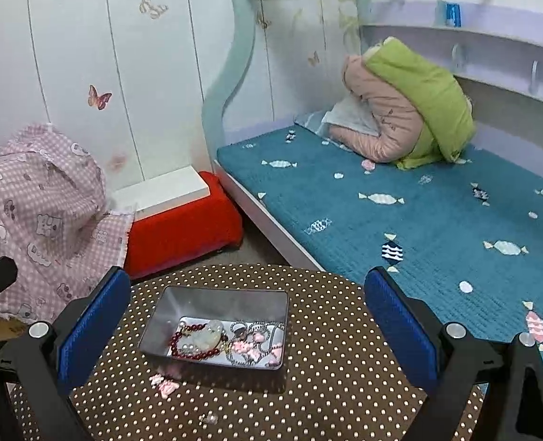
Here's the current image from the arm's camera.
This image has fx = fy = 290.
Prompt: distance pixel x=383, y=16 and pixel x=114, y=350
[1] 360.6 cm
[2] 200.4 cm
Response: 2

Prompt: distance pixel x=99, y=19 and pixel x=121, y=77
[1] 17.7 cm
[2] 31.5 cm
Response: 2

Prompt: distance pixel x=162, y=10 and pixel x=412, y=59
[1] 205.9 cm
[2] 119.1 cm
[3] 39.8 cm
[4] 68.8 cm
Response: 2

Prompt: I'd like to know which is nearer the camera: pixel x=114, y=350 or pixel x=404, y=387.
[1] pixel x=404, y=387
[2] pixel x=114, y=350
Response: 1

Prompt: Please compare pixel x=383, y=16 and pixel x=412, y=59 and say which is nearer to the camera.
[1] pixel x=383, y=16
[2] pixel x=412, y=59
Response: 2

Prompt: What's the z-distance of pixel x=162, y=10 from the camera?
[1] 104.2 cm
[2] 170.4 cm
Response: 1

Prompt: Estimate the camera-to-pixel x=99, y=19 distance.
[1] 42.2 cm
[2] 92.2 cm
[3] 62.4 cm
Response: 2

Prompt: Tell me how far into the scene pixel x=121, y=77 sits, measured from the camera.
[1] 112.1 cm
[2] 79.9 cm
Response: 1

